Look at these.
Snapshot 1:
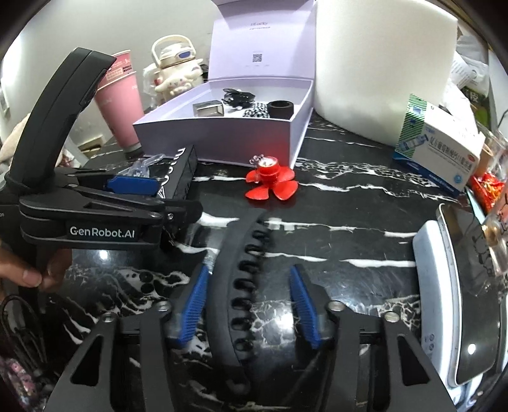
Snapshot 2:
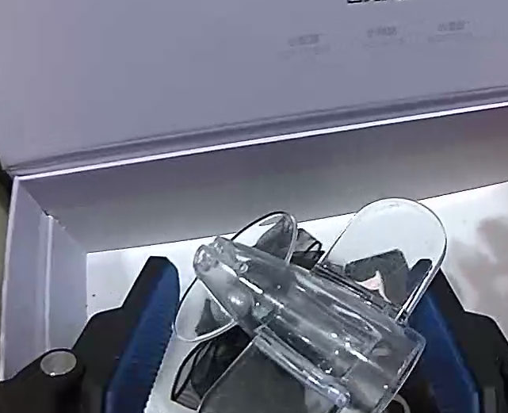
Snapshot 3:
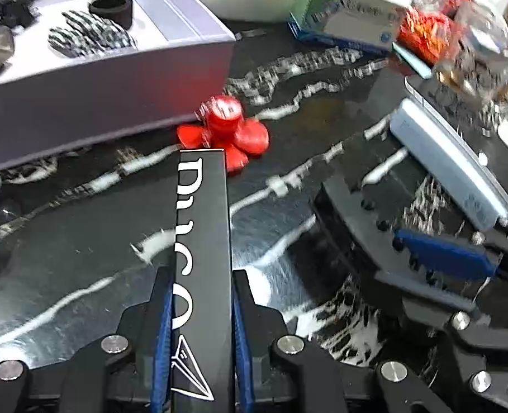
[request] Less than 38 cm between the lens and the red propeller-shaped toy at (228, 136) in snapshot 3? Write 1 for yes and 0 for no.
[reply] 1
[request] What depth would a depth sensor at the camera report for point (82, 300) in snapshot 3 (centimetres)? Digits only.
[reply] 13.6
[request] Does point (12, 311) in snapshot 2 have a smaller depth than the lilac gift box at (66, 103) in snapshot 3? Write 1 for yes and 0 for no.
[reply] 1
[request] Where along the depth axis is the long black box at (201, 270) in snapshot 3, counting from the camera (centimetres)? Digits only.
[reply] 10.7
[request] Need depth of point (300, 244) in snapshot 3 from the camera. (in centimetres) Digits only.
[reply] 18.3
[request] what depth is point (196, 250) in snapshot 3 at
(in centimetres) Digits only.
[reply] 11.0
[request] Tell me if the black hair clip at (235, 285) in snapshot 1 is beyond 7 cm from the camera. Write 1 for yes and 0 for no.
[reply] 1
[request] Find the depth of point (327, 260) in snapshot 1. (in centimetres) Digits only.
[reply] 13.2
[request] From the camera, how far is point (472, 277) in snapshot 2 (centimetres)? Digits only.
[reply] 16.7
